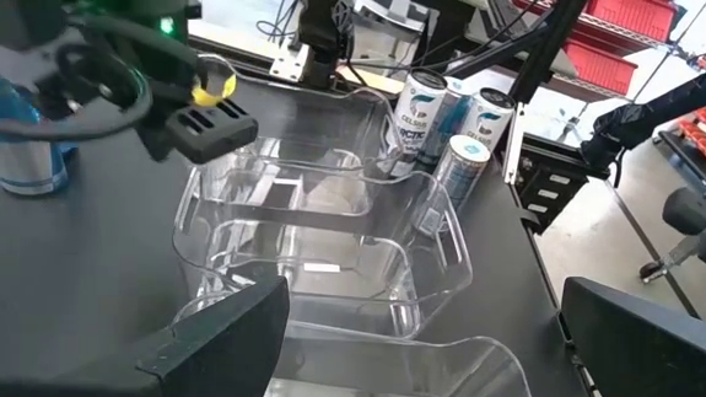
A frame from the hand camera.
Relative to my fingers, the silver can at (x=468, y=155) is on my right.
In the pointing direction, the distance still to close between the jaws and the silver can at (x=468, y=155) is 370 mm.
